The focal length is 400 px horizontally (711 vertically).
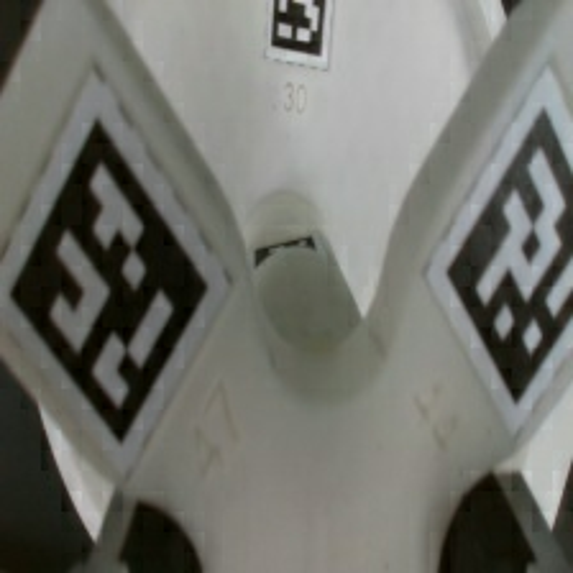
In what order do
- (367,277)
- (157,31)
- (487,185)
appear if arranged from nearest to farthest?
(487,185)
(157,31)
(367,277)

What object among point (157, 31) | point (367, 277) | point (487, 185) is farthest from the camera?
point (367, 277)

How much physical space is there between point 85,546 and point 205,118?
12.8 centimetres

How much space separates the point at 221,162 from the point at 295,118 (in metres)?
0.03

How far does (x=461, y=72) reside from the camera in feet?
0.55

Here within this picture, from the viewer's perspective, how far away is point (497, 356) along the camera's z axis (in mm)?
65

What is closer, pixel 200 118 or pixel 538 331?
pixel 538 331

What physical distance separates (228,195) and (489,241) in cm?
12.3

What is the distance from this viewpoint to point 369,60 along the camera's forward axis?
0.537 ft

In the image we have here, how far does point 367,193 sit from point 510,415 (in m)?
0.11

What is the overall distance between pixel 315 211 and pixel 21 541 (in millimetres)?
163

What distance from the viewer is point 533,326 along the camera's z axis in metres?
0.06

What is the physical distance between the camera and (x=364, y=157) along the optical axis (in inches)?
6.71

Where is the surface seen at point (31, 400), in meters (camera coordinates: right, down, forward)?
(-0.114, 0.029, 0.179)

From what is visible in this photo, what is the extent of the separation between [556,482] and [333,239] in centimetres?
11.2

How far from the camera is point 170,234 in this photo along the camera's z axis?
0.188 ft

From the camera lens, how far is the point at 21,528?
189 millimetres

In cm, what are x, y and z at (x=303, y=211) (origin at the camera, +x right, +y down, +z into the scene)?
(0.5, -1.7, 16.9)

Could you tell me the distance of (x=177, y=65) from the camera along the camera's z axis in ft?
0.52

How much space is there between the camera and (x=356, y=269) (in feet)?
0.58

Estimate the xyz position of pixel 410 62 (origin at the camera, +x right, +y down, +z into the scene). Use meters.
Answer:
(0.049, -0.050, 0.165)

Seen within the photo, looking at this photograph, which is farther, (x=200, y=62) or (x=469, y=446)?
(x=200, y=62)

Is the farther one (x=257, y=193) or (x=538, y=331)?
(x=257, y=193)
